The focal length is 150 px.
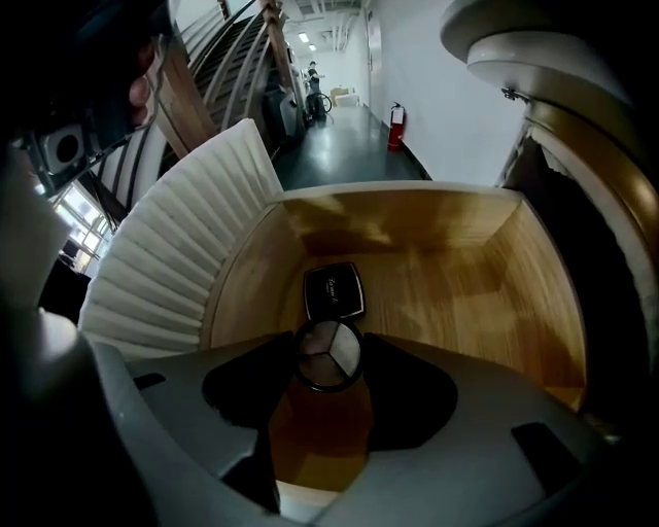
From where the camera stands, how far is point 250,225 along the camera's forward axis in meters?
0.12

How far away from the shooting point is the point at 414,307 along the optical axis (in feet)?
0.54

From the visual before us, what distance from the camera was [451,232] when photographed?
0.15 metres

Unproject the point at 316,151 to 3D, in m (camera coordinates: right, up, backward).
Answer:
(-0.153, 1.193, -1.523)

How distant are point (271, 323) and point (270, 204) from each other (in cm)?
12.0

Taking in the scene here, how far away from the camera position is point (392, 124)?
1134mm

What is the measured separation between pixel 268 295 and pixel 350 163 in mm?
1523

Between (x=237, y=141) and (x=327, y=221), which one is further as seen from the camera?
(x=327, y=221)

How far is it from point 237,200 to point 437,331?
0.775ft

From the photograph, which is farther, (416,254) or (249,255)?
(416,254)

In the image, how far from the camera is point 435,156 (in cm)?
83.3

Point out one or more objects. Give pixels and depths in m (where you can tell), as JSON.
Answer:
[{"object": "wooden drawer", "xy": [413, 225], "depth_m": 0.153}, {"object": "round compact", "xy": [330, 353]}, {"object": "black square compact", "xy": [334, 291], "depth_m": 0.172}]

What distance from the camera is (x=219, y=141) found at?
0.08 m

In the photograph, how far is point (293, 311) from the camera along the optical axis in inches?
7.11

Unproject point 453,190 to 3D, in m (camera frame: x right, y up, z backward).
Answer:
(0.114, 0.063, -0.115)

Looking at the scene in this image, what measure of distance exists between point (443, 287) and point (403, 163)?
1.52 metres

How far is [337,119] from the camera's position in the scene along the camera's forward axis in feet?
7.14

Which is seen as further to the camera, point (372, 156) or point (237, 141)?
point (372, 156)
